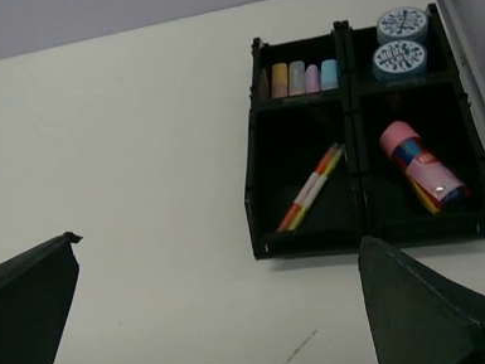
Is the black organiser tray located at x=368, y=199 leftward or rightward of the gripper? Answer in a sentence. The black organiser tray located at x=368, y=199 lies to the gripper's right.
Please estimate how far the black organiser tray located at x=368, y=199 lies ahead of the gripper tips along its pointing axis. (in cm) Answer in a sentence. In the pointing direction, the distance still to close between the jaws and the black organiser tray located at x=368, y=199 is 22.4 centimeters.
